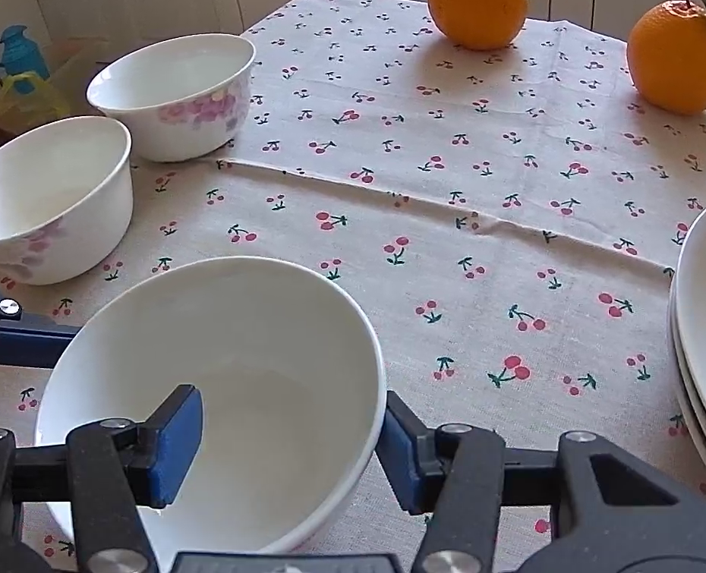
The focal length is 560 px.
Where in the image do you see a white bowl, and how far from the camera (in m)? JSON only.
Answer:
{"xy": [222, 395], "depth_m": 0.175}

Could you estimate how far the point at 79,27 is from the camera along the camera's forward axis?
1.554m

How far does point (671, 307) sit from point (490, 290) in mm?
87

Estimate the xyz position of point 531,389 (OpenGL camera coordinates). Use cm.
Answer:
(7.3, -4.2, -22.0)

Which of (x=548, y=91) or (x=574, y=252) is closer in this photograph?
(x=574, y=252)

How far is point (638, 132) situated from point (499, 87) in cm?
10.6

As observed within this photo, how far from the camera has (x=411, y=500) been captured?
0.102 meters

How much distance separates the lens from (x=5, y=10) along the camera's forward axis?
55.92 inches

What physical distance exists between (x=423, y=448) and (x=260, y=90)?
1.160 ft

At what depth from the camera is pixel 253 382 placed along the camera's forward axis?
17.3cm

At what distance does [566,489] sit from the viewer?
0.081 meters

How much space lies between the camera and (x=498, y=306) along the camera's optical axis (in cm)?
25.0

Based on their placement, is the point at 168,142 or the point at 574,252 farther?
the point at 168,142

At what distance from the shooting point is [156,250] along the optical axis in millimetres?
293

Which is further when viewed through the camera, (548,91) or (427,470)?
(548,91)

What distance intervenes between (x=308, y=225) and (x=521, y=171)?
0.128 metres

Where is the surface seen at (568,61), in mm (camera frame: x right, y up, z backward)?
(178, 177, -406)

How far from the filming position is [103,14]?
1.465 metres
